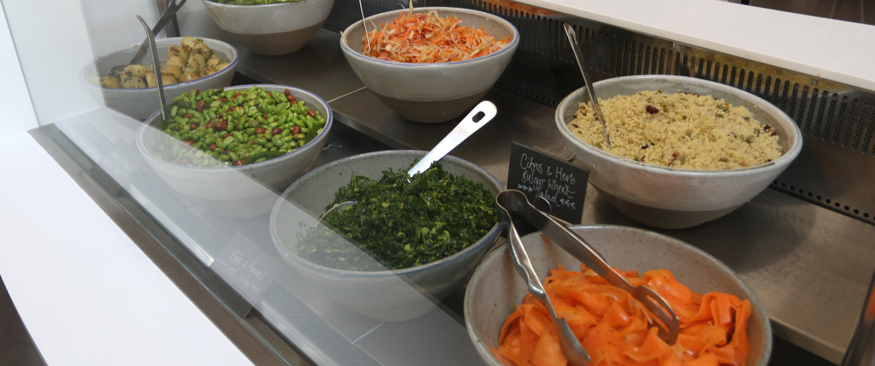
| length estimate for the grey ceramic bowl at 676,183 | 27.6 cm. |
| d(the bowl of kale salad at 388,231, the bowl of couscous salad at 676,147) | 38.9 cm. |
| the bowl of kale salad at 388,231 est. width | 27.8 cm. |
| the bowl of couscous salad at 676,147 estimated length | 30.7 cm. |
